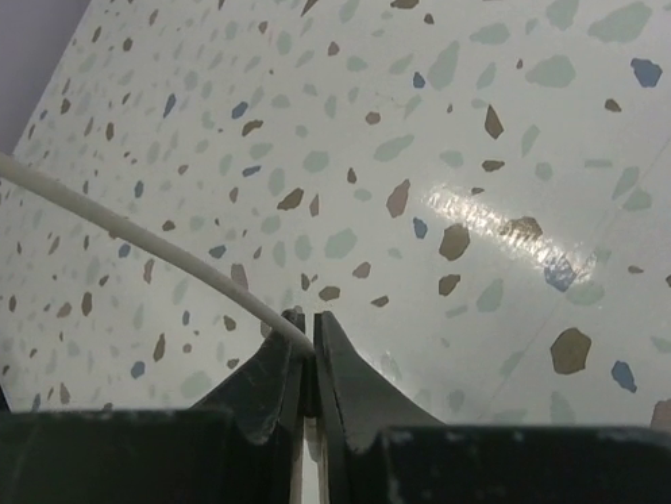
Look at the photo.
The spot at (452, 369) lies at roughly 24.0 cm from the camera.
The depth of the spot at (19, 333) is 47.9 cm.
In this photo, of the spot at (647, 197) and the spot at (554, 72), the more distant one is the spot at (554, 72).
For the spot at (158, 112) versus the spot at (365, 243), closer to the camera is the spot at (365, 243).
